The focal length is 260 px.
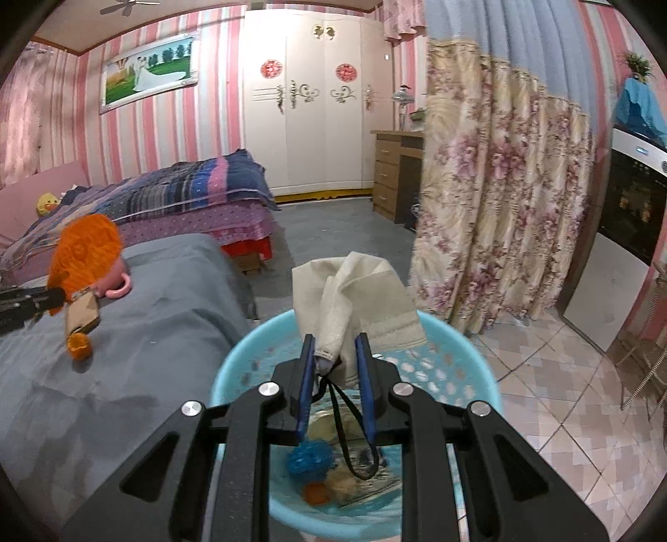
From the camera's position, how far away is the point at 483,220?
60.6cm

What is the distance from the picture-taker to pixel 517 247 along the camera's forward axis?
2.214 ft

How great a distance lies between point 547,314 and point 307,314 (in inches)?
54.84

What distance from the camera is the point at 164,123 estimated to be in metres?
2.06

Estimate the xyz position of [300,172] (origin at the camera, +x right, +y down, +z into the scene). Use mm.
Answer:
(-333, -1002, 2398)

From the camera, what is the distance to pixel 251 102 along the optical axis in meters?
1.89

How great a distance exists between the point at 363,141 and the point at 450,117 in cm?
220.7

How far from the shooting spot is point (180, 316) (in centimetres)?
26.6

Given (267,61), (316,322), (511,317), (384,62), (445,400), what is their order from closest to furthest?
(316,322), (445,400), (511,317), (267,61), (384,62)

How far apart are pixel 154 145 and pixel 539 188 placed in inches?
132.40

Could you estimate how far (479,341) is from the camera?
2.839ft

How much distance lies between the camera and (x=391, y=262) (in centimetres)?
144.2

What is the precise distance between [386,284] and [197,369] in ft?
0.66

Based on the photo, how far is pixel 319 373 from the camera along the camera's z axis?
0.375 feet

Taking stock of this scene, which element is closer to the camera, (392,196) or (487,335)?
(487,335)

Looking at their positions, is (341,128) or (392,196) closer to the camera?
(392,196)

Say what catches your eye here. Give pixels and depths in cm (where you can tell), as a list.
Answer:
- cream cloth (354, 300): 13.6 cm
- blue spiky ball (310, 458): 28.0 cm
- black cord (345, 429)

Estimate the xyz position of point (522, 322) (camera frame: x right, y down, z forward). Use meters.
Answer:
(0.862, 0.222, 0.931)
